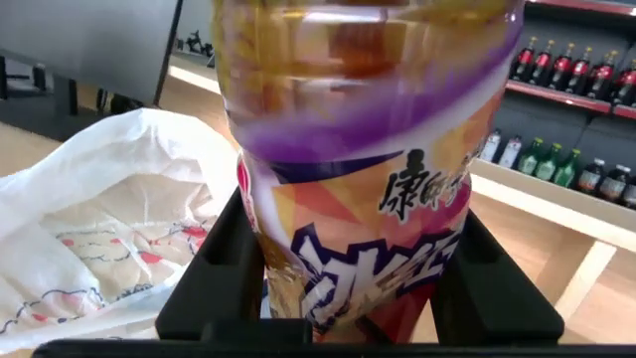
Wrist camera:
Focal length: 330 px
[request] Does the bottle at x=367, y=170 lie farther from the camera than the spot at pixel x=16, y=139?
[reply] No.
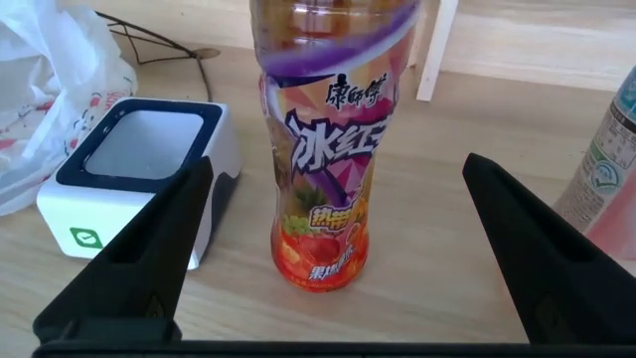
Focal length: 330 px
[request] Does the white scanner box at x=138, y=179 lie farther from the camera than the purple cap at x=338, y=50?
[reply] Yes.
